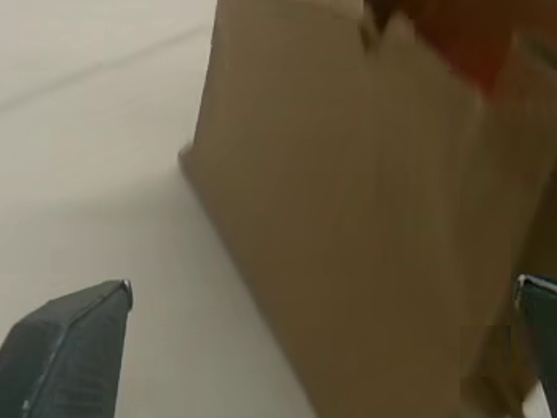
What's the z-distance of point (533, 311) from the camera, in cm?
9.6 centimeters
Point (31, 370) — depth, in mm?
65 millimeters
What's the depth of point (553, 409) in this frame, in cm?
9.0 centimeters
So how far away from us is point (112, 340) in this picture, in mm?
85 millimeters
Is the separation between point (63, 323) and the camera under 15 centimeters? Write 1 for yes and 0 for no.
1
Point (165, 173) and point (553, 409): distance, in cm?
28.5 centimeters
